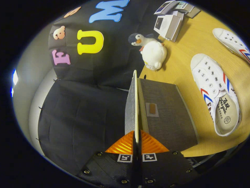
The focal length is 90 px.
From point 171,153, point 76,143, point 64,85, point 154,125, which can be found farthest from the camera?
point 64,85

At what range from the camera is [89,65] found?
884 millimetres

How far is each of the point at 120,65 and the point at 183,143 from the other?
898 millimetres

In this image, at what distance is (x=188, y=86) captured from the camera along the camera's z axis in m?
0.248

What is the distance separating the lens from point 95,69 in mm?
934

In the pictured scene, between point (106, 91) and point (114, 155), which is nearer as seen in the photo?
point (114, 155)

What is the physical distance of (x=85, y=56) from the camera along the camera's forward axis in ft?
2.569

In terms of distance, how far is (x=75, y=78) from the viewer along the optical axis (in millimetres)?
1071

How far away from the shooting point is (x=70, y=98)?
920mm

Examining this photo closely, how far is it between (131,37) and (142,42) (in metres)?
0.078

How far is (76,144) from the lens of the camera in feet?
2.046

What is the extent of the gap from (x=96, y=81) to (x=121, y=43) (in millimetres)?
651

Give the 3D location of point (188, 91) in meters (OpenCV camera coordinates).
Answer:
(0.228, -0.013, 0.249)

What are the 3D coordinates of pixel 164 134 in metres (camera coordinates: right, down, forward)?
(0.083, 0.099, 0.149)

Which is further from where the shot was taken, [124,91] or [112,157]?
[124,91]

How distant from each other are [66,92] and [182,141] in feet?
4.047

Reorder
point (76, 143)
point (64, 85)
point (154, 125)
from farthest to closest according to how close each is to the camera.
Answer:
point (64, 85), point (76, 143), point (154, 125)

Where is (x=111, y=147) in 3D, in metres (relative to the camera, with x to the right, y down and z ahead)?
(-0.020, 0.076, 0.087)

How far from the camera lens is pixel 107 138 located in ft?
2.467

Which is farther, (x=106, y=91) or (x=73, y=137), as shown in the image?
(x=106, y=91)

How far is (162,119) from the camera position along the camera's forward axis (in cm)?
17.7

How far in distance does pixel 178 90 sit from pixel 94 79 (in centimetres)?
103.2

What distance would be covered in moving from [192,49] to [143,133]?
1.185 feet
